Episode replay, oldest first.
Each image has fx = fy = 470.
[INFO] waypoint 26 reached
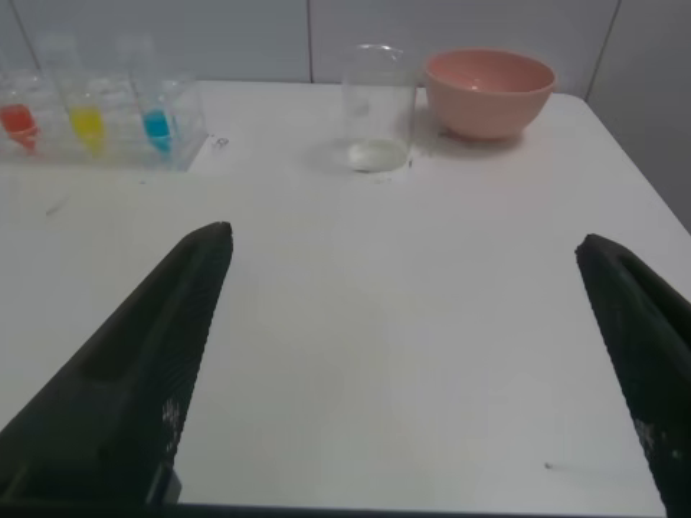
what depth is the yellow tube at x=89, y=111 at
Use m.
0.475
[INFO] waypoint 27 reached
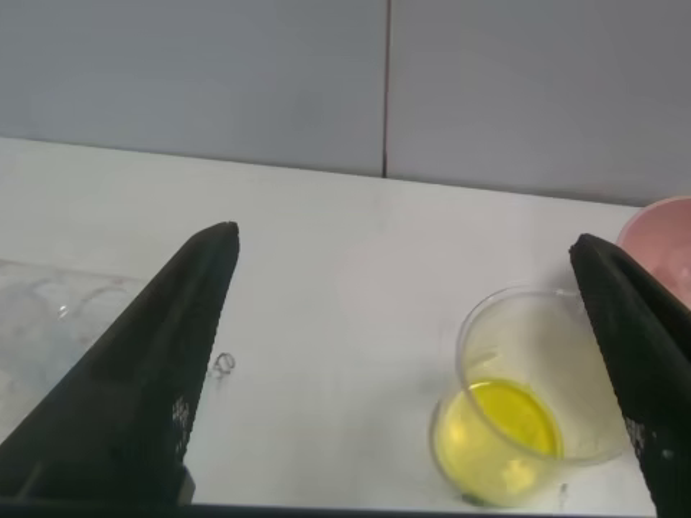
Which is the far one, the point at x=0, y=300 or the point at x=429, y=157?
point at x=429, y=157
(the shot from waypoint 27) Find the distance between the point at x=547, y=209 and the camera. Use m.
0.379
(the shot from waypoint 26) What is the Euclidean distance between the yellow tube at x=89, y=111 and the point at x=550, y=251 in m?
0.459
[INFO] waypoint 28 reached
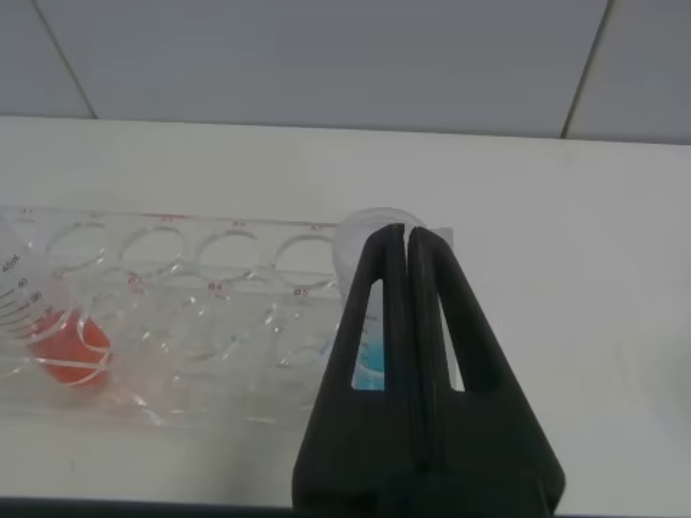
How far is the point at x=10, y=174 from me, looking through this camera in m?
0.382
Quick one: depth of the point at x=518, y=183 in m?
0.337
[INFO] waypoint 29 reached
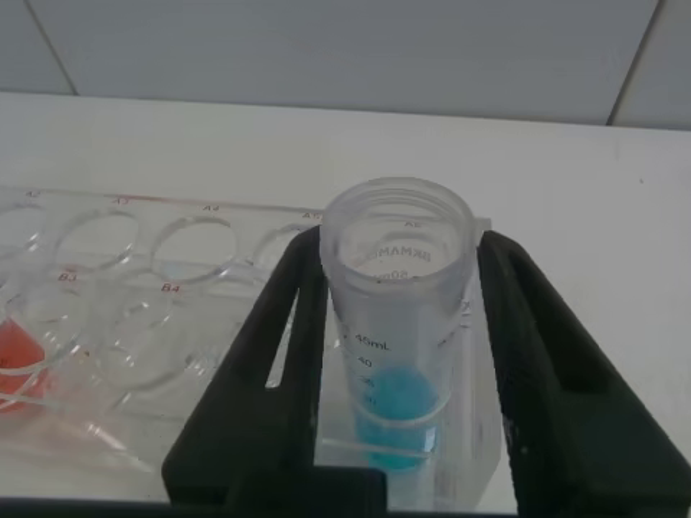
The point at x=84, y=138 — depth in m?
0.340
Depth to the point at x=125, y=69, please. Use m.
0.351
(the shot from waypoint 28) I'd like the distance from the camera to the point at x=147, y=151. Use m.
0.388
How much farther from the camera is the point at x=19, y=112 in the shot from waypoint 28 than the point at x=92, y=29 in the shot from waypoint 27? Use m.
0.073
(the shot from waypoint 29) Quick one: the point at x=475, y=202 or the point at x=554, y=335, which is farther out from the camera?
point at x=475, y=202
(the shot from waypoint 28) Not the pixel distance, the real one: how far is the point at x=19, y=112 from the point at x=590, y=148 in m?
0.491
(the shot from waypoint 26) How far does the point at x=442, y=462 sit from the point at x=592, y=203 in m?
0.314
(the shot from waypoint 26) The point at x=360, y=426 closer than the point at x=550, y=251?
yes
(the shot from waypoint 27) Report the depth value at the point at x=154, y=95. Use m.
0.392
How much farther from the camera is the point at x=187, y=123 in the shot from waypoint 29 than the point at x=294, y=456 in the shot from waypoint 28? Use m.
0.123
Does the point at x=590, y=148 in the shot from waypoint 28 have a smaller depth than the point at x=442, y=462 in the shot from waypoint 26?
no
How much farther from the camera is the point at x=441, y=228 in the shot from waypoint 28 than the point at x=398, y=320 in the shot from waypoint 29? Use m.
0.211
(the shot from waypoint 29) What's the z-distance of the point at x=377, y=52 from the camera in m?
0.307
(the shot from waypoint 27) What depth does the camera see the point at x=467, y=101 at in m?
0.338
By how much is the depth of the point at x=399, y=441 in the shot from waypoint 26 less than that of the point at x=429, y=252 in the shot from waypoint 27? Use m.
0.092
